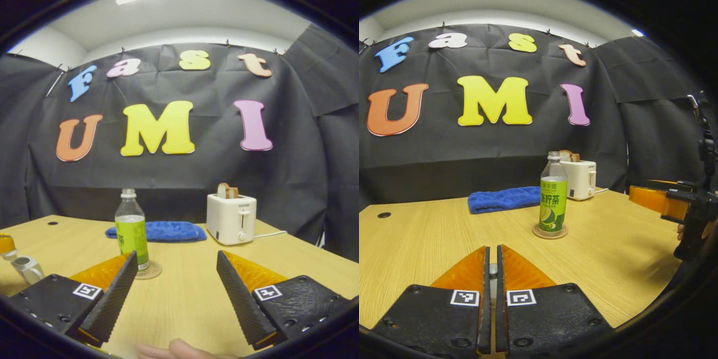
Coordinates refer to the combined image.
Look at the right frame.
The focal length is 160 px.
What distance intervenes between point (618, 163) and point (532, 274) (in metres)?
0.94

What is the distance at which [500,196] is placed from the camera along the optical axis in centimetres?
54.2

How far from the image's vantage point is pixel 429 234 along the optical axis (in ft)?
0.95

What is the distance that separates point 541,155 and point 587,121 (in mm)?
381

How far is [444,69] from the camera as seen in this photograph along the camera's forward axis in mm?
480

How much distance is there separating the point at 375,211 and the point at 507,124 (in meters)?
0.68

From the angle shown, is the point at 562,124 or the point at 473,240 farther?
the point at 562,124

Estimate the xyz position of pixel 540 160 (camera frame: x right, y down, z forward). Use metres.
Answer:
(0.013, -0.098, 0.722)

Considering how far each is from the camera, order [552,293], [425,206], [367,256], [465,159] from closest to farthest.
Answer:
1. [552,293]
2. [367,256]
3. [425,206]
4. [465,159]

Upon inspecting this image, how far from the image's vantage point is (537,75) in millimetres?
692

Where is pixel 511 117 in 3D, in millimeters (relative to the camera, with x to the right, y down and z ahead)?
(-102, -307, 640)

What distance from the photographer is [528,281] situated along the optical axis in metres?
0.09

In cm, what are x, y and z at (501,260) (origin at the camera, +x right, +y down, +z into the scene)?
(-2.5, 7.4, 11.1)

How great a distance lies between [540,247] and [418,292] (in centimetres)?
27.4

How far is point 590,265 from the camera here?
236 millimetres

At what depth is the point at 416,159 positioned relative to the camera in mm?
468

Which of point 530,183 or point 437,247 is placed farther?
point 530,183

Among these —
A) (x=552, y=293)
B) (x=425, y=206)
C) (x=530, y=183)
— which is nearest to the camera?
(x=552, y=293)

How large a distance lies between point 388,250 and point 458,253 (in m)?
0.16

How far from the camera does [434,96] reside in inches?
18.99

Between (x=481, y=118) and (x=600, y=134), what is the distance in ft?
2.20

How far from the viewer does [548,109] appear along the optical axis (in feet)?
2.37
